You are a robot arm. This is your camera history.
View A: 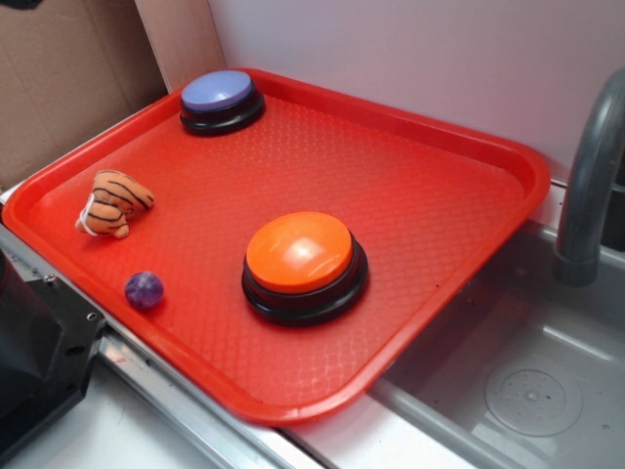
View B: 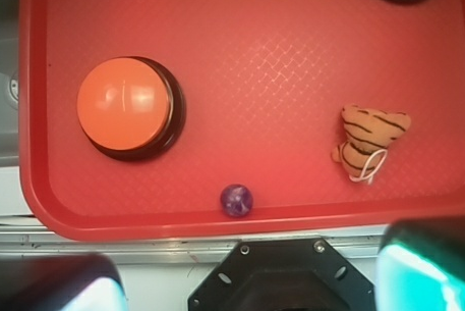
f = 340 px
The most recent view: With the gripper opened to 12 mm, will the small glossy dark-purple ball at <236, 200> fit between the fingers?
No

